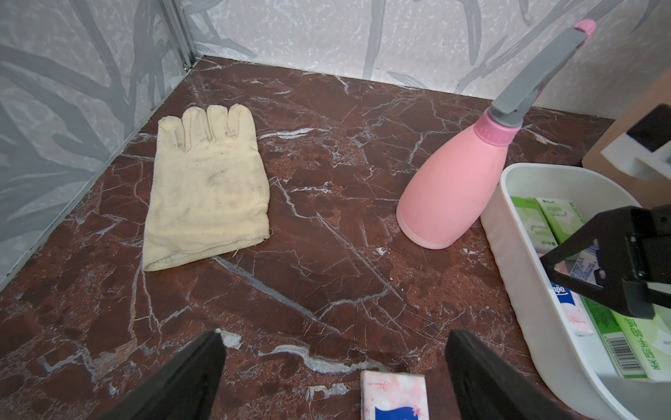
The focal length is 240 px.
Query: 90 millimetres of clearance, enough for the glove?
Result: no
Query: Can you see whether the glove or the pink spray bottle is farther from the camera? Tell me briefly.
Result: The glove sits farther back.
Query: Camera distance of the pink packet at (392, 392), in mm? Tell me briefly.
Result: Maybe 186 millimetres.
